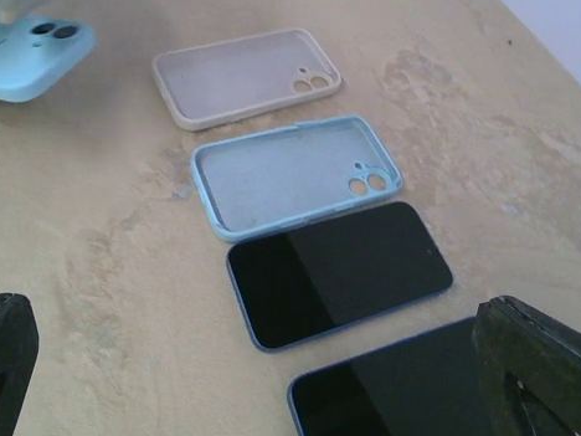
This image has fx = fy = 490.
What is the projected distance from the fingertips to the bare phones at 337,270 along the approach direction?
Approximately 18.2 centimetres
to reach the bare phones at 337,270 do the jaws go right? Return a boolean.
True
